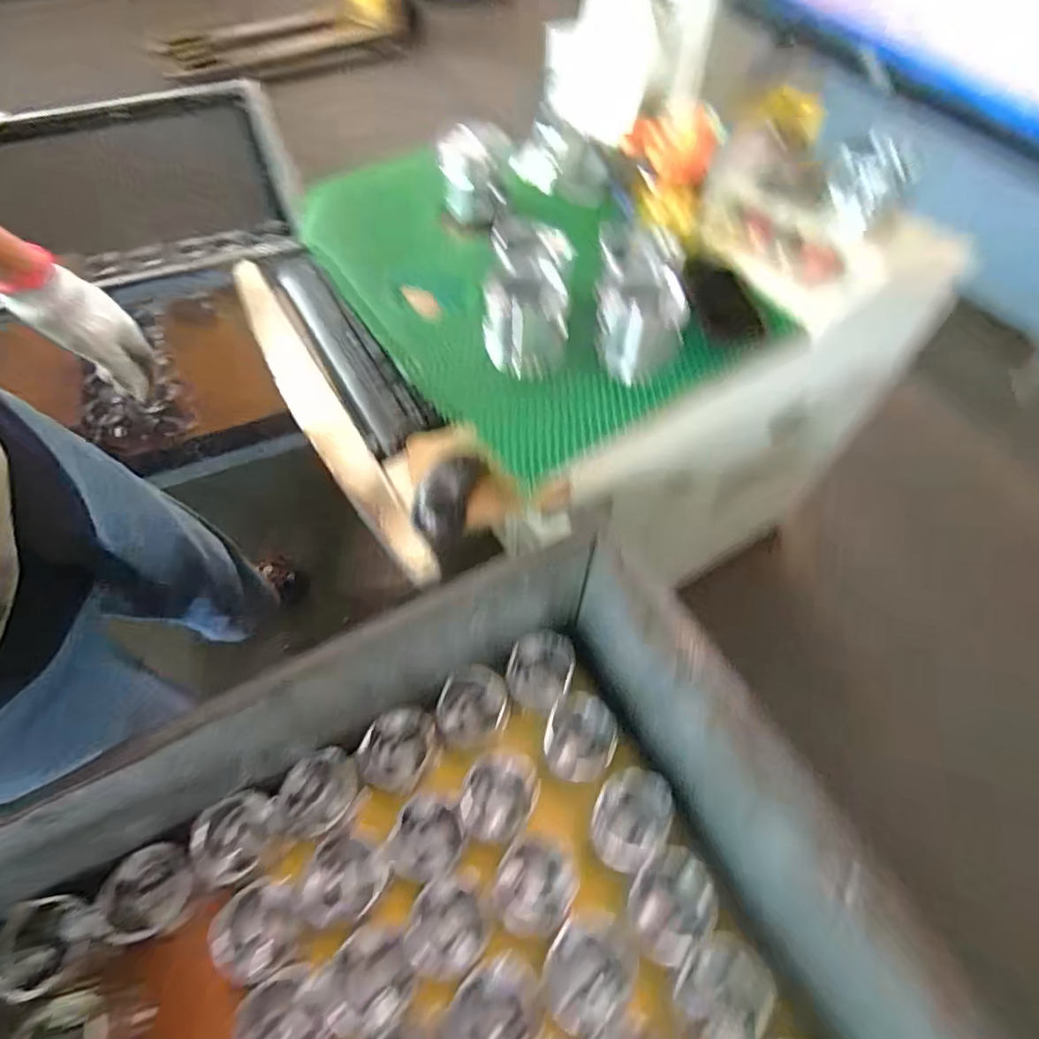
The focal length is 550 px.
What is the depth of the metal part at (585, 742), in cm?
72.1
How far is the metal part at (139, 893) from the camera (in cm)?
62.7
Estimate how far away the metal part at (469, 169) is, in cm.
76.0
